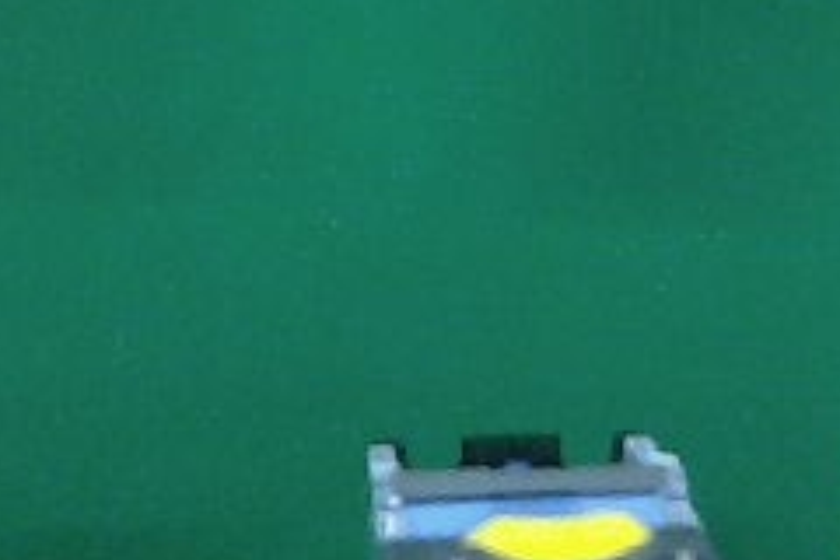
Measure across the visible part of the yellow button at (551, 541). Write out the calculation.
Actual size ≈ 1.6 cm
Endpoints: (467, 545), (649, 538)
Size in pixels = √((649 − 467)² + (545 − 538)²) = 182 px
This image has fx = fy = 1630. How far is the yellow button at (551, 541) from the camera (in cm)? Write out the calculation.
Depth = focal length × actual size / size in pixels = 1630 × 1.6 / 182 = 14.3 cm
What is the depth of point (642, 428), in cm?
23.3
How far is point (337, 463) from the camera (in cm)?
23.1
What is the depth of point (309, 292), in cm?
22.5
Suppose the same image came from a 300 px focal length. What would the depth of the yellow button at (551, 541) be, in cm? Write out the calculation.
Depth = focal length × actual size / size in pixels = 300 × 1.6 / 182 = 2.6 cm
